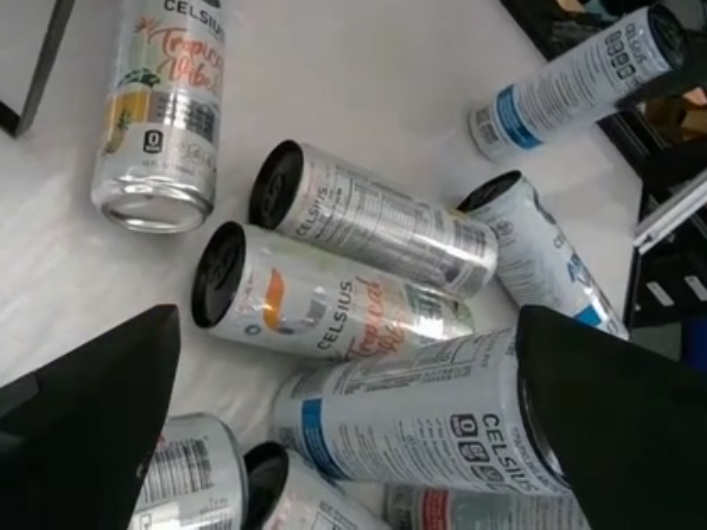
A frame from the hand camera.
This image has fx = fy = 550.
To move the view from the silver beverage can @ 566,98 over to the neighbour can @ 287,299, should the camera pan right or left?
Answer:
Left.
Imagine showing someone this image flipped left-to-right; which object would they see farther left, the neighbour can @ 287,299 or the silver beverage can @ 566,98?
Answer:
The silver beverage can.
